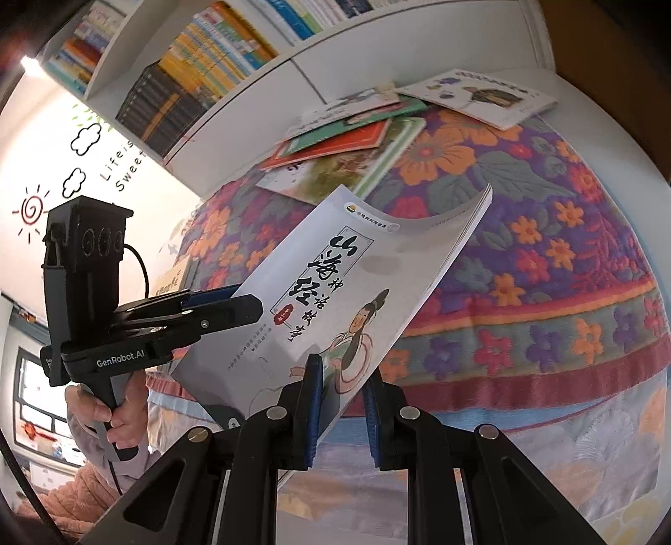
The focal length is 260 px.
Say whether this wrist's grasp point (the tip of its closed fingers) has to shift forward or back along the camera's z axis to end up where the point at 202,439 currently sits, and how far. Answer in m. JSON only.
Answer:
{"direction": "back", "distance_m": 0.067}

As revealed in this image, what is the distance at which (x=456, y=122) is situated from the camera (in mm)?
256

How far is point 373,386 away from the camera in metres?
0.095

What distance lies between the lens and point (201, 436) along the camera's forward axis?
63 mm

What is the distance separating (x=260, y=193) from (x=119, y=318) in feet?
1.163

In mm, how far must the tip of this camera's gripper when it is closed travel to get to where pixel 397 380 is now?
67

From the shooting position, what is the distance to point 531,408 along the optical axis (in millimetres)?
119

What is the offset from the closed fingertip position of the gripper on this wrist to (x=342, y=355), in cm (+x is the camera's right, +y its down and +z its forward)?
(0.1, -0.6, 0.1)

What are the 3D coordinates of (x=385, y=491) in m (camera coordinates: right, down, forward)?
(0.034, 0.142, 0.148)

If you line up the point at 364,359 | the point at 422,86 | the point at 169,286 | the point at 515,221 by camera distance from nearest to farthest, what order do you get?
the point at 364,359
the point at 515,221
the point at 422,86
the point at 169,286

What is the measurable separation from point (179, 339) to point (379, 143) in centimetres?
30.3

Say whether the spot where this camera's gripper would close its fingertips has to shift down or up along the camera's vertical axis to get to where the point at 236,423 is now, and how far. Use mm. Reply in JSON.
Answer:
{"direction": "down", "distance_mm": 58}

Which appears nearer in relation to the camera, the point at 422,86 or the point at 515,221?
the point at 515,221

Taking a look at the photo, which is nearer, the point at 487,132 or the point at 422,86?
the point at 487,132

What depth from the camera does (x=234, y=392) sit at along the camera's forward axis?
0.575ft

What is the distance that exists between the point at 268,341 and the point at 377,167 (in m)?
0.227

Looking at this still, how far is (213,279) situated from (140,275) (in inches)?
59.20

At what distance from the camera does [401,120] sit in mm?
288

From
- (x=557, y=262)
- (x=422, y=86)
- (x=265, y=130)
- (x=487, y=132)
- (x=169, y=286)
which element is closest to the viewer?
(x=557, y=262)

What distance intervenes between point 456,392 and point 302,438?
12.1 centimetres

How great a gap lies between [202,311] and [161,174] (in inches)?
84.47

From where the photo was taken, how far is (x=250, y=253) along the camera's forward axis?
0.352 meters

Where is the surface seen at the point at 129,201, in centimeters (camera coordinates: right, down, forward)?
(-148.7, -67.5, 129.8)

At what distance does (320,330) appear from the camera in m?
0.172

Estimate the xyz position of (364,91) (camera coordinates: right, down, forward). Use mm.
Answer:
(54, -422, 407)

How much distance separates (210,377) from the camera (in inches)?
7.12
